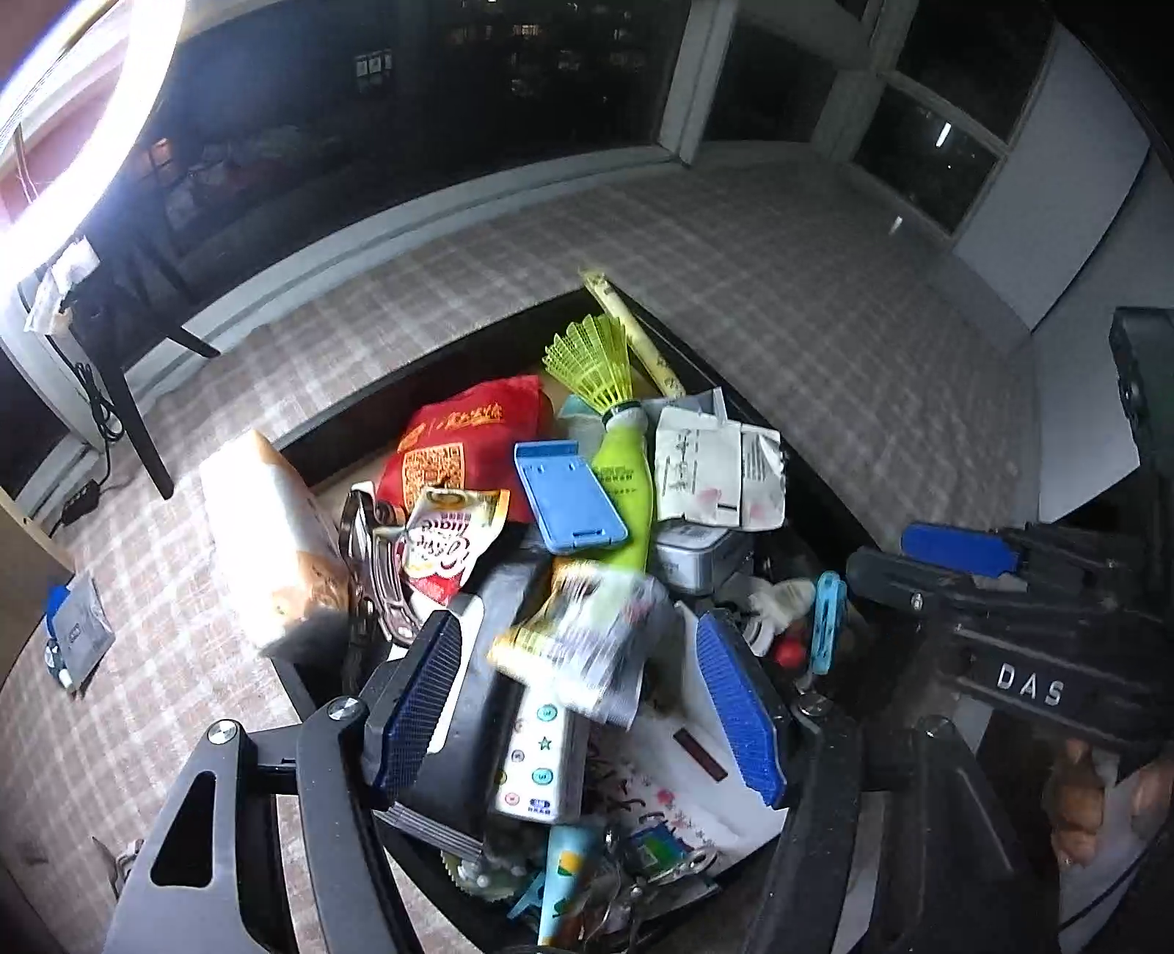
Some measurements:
Under the rule 'ignore the white remote unless it is the farther of it and the green tube from the lens', is the white remote ignored? -> Yes.
A helper must lay a rope straight from the camera to one object. Which requires the shortest rope, the green tube or the blurred foil snack packet at x=587, y=640? -> The blurred foil snack packet.
Would pulling the beige box at x=256, y=528 to the left bring it closer to the centre of the photo? -> No.
